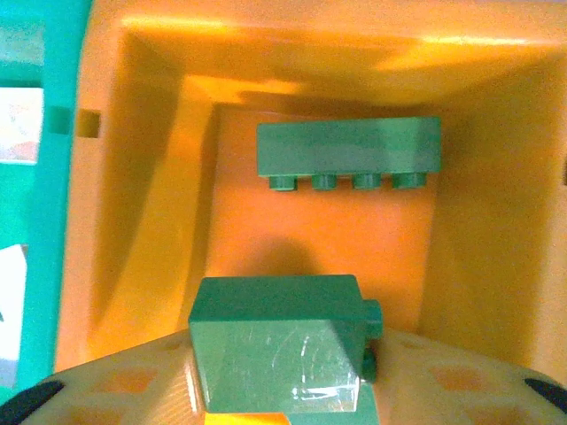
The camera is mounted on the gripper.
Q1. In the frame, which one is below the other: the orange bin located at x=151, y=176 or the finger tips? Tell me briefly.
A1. In the frame, the finger tips are below the orange bin located at x=151, y=176.

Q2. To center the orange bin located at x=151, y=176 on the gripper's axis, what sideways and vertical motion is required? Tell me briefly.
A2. Move 42 mm to the left and 36 mm up.

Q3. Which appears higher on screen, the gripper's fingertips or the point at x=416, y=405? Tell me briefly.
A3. In the picture, the gripper's fingertips appear higher than the point at x=416, y=405.

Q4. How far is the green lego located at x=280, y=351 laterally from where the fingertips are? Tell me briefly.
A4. Just about 2 mm to the left.

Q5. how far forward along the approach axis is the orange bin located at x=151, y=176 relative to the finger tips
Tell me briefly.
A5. Around 31 mm to go.

